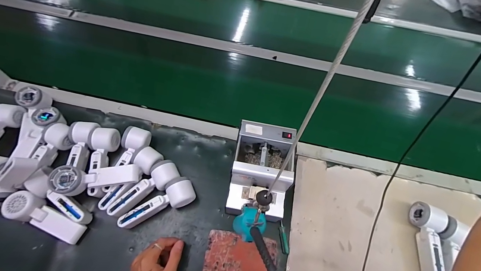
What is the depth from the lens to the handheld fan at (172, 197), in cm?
52.0
